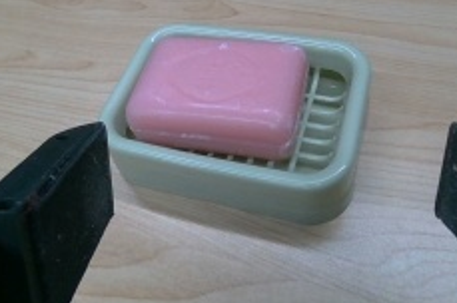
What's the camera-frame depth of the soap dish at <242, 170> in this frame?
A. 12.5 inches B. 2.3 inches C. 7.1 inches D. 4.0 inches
C
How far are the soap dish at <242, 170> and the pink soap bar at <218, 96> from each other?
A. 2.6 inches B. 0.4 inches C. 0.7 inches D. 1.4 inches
D
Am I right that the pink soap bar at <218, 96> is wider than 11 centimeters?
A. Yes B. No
B
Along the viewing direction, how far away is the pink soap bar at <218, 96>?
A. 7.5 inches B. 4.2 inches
A
